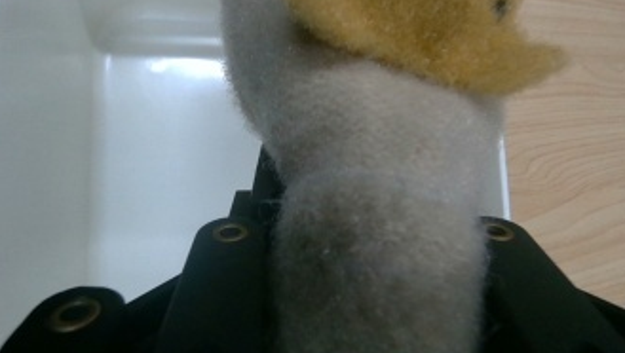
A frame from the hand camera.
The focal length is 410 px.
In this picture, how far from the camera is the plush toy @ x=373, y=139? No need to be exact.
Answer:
3 in.
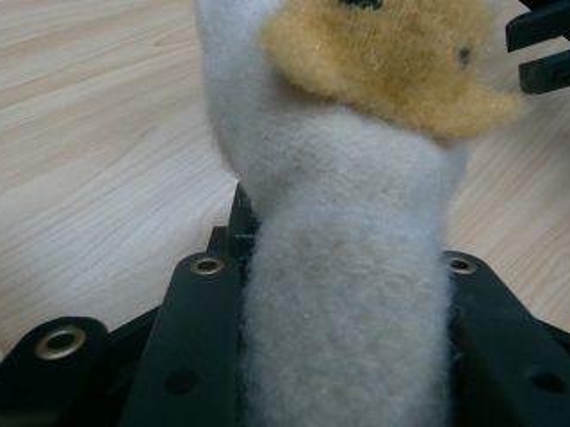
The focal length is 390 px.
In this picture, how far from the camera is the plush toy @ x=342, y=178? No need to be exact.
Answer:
3 in.
